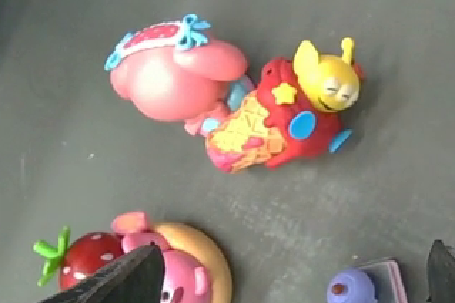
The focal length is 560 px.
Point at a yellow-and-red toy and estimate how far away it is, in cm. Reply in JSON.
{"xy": [288, 120], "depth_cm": 20.6}
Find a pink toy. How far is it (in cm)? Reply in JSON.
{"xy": [177, 73], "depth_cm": 21.3}
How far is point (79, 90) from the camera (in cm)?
30.4
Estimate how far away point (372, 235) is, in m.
0.225
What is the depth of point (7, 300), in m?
0.305
